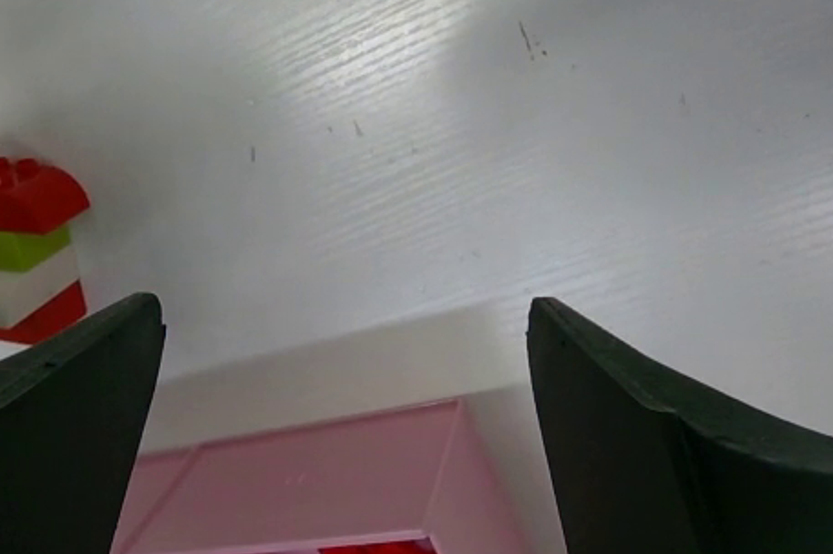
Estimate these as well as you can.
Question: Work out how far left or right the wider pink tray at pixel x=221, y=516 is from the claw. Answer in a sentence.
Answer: The off-center distance of the wider pink tray from the gripper centerline is 5.7 cm to the left.

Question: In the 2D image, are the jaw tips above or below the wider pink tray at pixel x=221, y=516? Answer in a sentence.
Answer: The jaw tips appear above the wider pink tray at pixel x=221, y=516 in the 2D image.

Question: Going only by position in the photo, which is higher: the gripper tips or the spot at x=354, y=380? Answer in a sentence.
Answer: In the photo, the gripper tips appear higher than the spot at x=354, y=380.

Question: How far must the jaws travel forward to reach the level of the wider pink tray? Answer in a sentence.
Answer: In the pointing direction, the distance still to close between the jaws and the wider pink tray is 1.6 cm.

